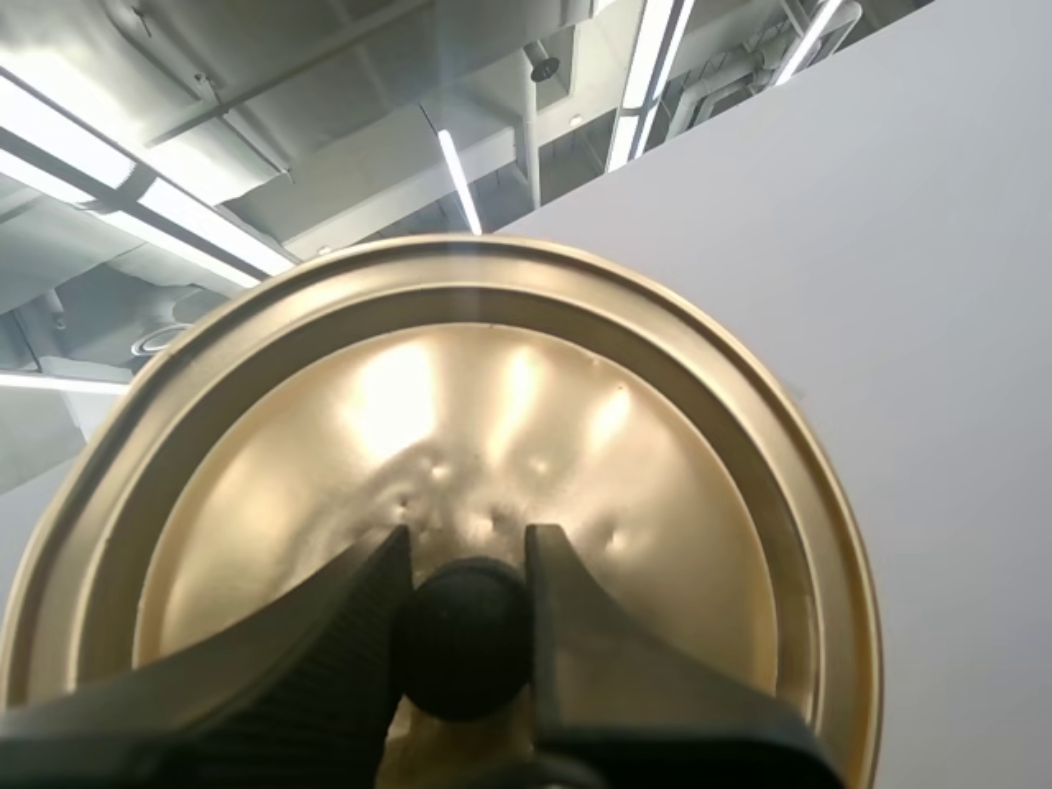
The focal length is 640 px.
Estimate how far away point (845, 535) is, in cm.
13.0
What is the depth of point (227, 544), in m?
0.135
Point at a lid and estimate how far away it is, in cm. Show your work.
Location: (543, 413)
Edges: (85, 455), (854, 528)
Size in the image = sqrt((854 - 85)^2 + (528 - 455)^2) = 772 px
Physical size: about 15.7 cm
Depth = focal length * physical size / size in the image = 640 * 15.7 / 772 = 13.0 cm
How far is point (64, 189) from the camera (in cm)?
165.7
